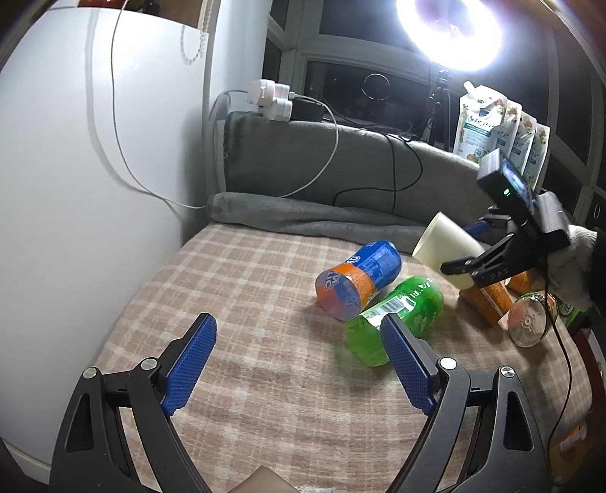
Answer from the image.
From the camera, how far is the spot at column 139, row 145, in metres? about 0.247 m
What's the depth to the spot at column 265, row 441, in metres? about 0.140 m
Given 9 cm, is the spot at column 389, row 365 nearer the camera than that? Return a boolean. false
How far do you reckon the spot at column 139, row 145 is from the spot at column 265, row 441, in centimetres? about 37.7 cm
